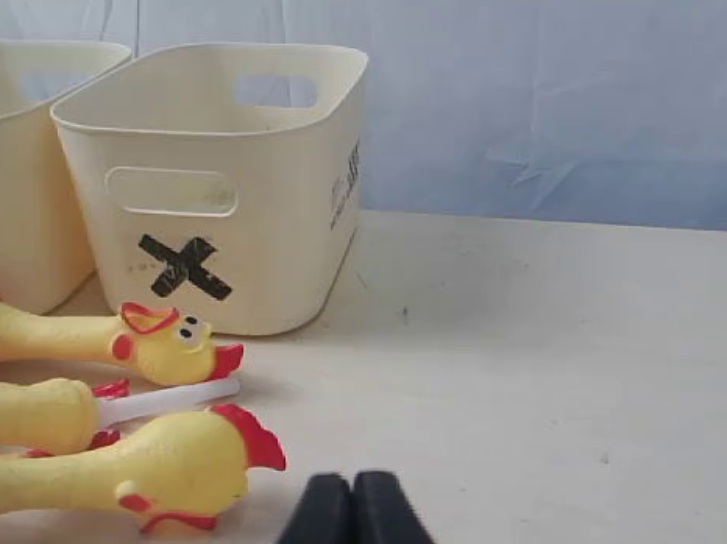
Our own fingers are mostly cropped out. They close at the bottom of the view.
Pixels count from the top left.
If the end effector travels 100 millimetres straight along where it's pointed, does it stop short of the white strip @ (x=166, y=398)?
Yes
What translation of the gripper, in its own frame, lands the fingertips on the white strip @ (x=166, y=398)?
Left: 10.0 centimetres, down: 11.9 centimetres, forward: 29.0 centimetres
